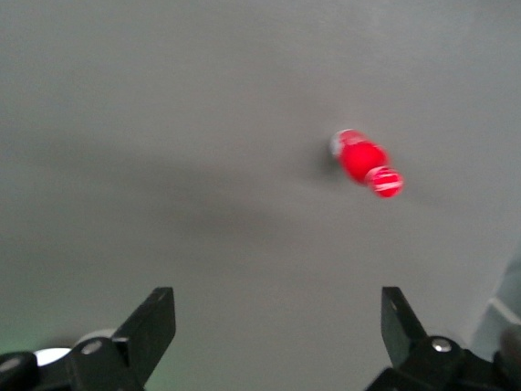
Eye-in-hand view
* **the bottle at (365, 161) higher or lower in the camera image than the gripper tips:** Higher.
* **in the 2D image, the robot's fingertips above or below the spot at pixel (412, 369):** Above.
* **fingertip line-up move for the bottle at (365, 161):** 86 mm to the right and 35 mm up.
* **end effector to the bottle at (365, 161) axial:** 245 mm.
